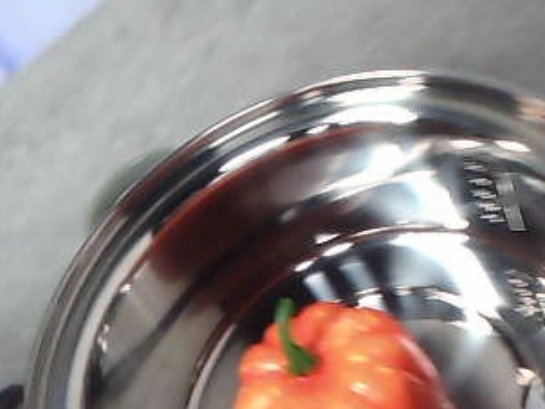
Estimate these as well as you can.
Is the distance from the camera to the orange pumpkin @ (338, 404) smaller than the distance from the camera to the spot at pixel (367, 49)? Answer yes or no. yes
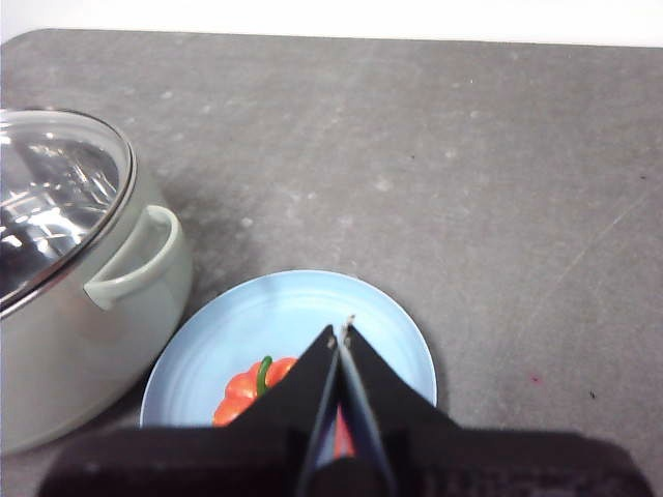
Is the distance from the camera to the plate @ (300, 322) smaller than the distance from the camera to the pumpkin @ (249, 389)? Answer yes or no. no
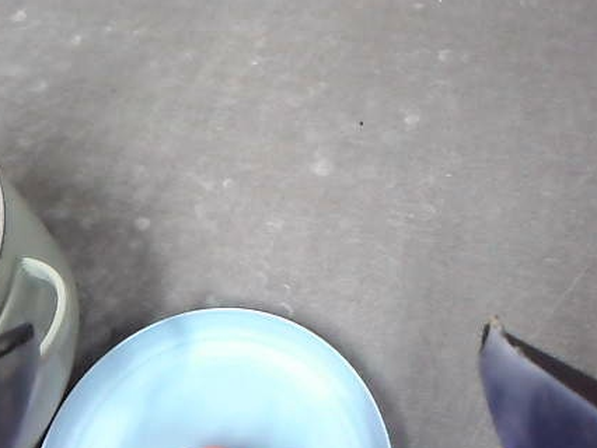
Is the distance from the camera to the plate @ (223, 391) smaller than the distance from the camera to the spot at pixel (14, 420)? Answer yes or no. no
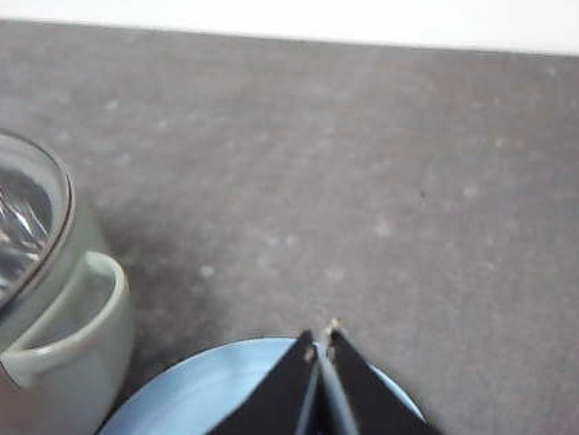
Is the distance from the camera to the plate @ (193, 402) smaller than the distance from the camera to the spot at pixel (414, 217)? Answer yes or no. yes
